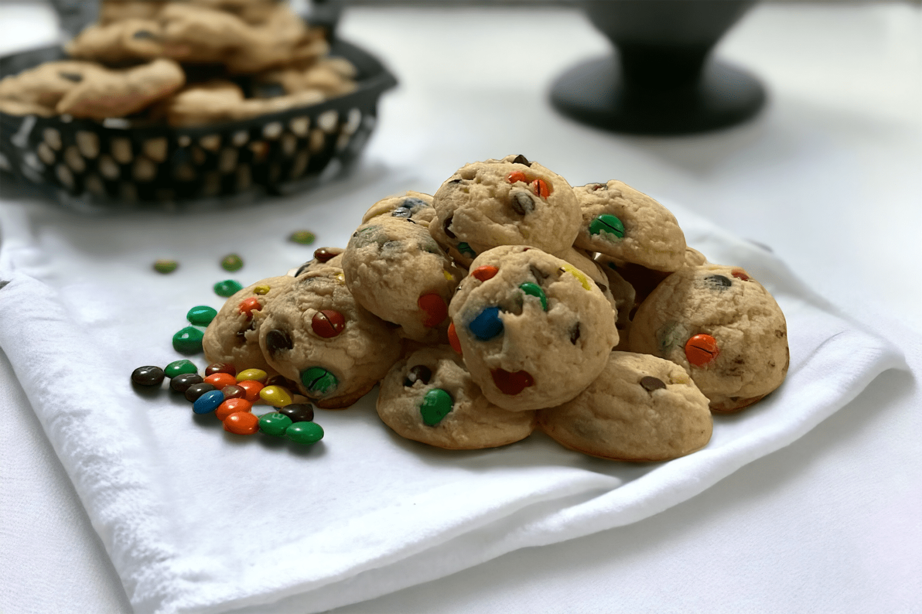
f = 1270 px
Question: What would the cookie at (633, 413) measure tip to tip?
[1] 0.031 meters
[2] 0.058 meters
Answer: 2

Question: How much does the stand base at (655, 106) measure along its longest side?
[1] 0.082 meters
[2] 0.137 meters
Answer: 2

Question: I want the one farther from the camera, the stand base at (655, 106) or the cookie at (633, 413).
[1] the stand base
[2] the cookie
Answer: 1

